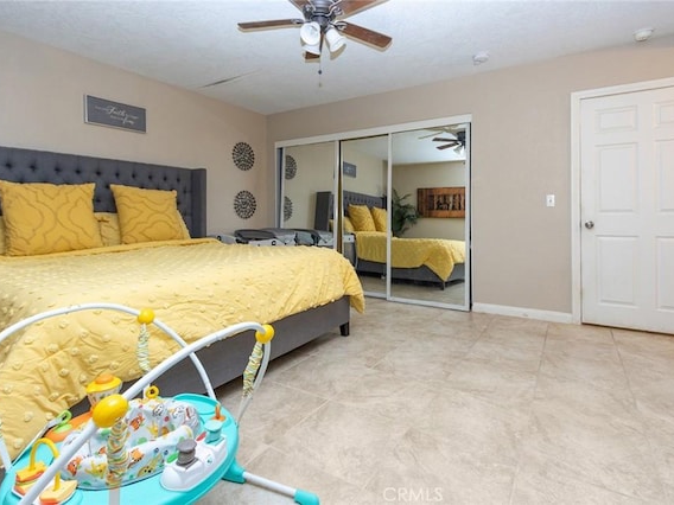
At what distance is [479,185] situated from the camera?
11.8ft

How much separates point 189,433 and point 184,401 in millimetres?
235

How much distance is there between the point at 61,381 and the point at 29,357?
125 millimetres

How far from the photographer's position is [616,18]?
8.33 feet

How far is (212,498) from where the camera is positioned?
1.23 meters

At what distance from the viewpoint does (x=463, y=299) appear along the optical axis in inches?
148

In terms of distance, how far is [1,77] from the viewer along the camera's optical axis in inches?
110

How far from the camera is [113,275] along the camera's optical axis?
1711 millimetres

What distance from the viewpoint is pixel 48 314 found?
1.06 m

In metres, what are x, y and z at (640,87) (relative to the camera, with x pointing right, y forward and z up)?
(2.38, 2.84, 1.29)

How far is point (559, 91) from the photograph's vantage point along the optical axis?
3.16 metres

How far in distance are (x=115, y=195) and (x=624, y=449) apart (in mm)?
3626

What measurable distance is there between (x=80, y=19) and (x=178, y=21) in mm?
663

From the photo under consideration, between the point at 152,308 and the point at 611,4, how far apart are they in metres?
3.26

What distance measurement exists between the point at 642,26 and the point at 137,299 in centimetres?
370

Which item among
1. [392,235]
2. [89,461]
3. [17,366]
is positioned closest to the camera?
[89,461]

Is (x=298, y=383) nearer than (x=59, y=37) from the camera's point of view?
Yes

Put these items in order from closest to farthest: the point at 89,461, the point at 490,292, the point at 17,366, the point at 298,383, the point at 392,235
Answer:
the point at 89,461 < the point at 17,366 < the point at 298,383 < the point at 490,292 < the point at 392,235

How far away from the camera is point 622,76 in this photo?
2.91 meters

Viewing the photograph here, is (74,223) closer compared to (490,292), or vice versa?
(74,223)

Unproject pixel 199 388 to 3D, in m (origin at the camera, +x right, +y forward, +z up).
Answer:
(-0.63, 1.73, -0.62)

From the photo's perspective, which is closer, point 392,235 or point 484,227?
point 484,227

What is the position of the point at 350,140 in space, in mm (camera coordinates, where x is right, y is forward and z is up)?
(168, 4407, 1328)
